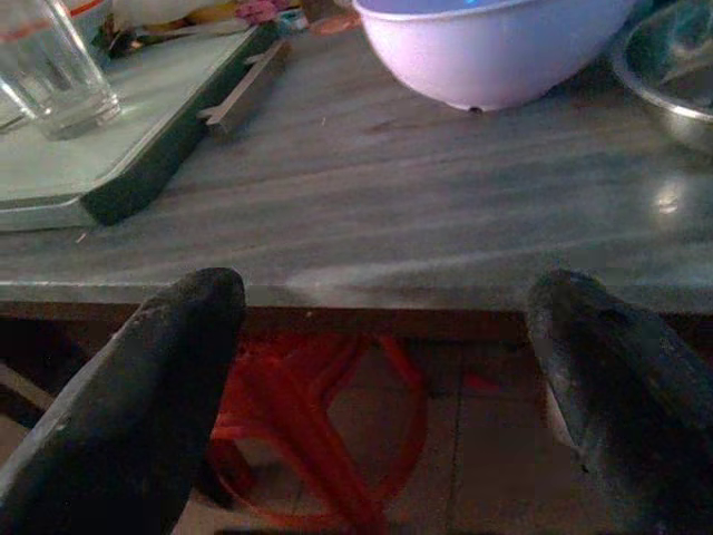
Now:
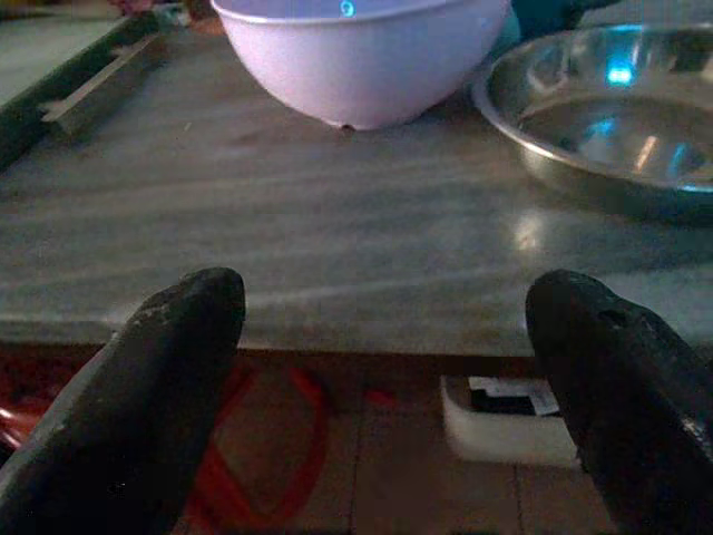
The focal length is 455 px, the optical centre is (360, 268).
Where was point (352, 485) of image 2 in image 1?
[455, 467]
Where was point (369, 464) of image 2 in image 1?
[471, 447]
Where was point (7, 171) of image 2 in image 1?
[181, 169]
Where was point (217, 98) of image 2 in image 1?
[346, 93]
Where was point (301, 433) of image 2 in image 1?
[403, 414]
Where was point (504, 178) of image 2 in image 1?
[645, 146]
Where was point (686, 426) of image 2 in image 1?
on the gripper
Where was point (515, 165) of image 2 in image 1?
[655, 133]
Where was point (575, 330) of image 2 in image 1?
on the gripper
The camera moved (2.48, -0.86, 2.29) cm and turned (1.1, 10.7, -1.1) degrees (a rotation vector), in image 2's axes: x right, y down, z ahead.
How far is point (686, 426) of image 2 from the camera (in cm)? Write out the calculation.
Match in image 1: it moves with the camera, so can't triangulate
Depth: about 5.8 cm
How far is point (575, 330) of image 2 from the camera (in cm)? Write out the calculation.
Match in image 1: it moves with the camera, so can't triangulate
Depth: about 8.2 cm
